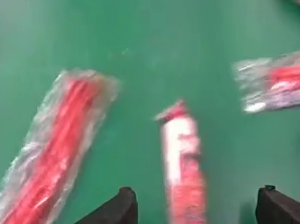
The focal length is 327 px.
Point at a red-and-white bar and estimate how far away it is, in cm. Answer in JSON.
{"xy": [185, 187], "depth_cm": 11.5}
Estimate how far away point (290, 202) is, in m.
0.09
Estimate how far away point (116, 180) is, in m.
0.13
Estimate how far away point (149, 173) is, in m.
0.13
